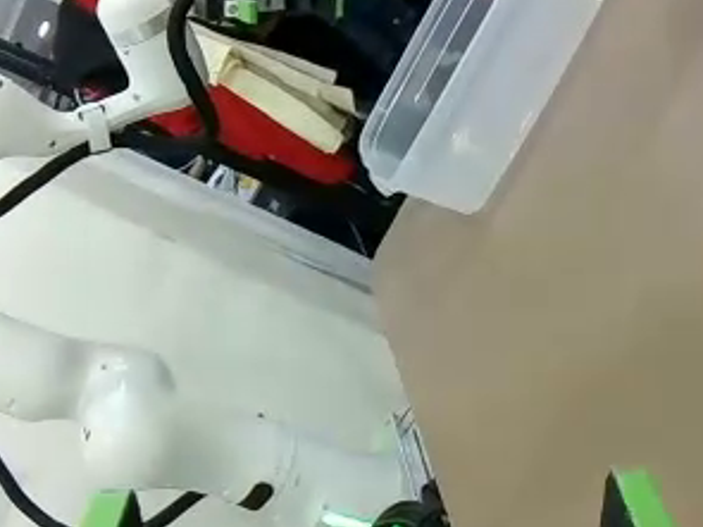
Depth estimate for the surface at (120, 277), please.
About 199 cm.
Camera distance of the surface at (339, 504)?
About 100 cm.
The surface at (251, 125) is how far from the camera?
About 214 cm.
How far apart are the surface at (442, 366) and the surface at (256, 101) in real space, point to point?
About 137 cm.
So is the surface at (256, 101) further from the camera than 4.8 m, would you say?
No.
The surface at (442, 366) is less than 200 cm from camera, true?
Yes.
